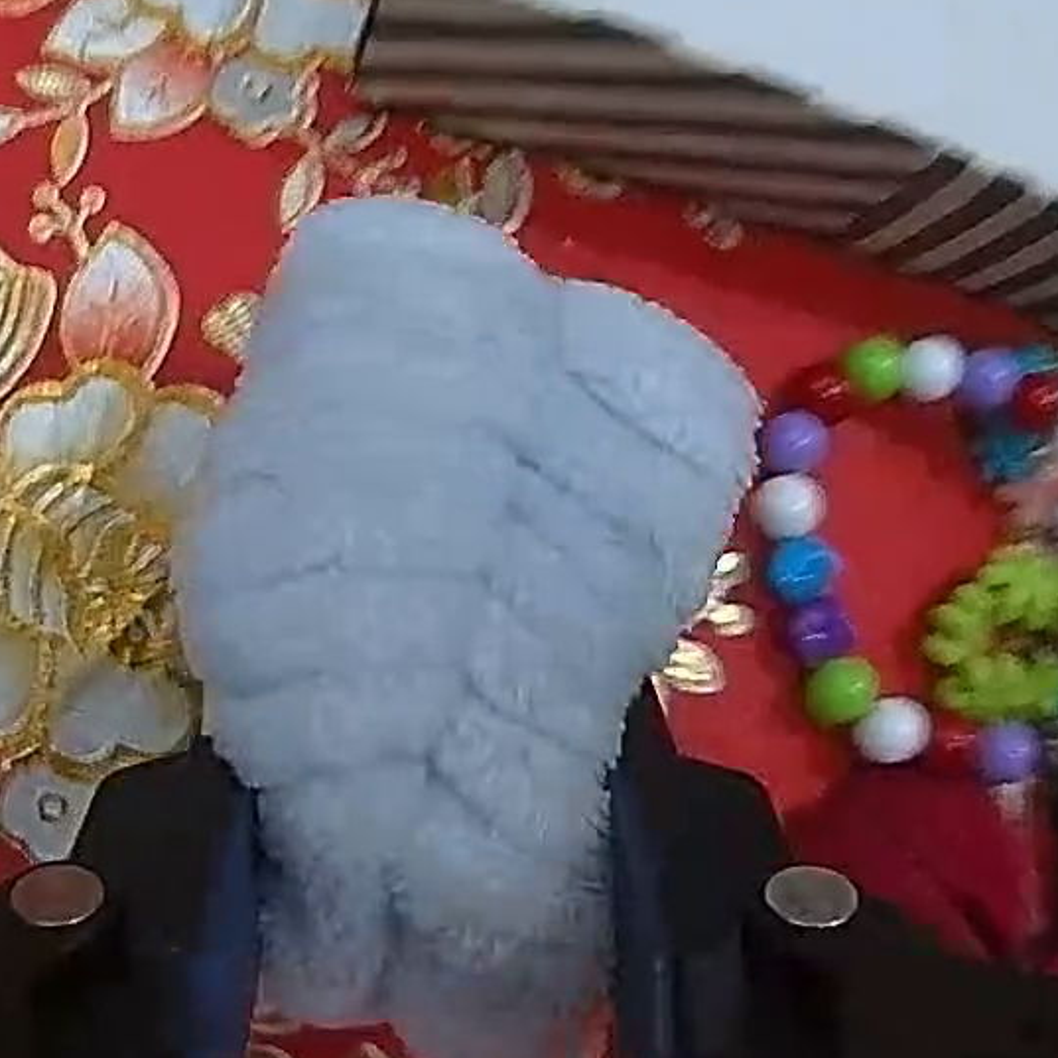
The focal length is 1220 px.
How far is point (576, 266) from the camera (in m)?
0.177
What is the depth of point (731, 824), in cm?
8.7
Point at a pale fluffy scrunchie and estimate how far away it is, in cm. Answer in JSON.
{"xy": [465, 495], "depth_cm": 10.1}
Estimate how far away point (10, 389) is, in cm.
15.5
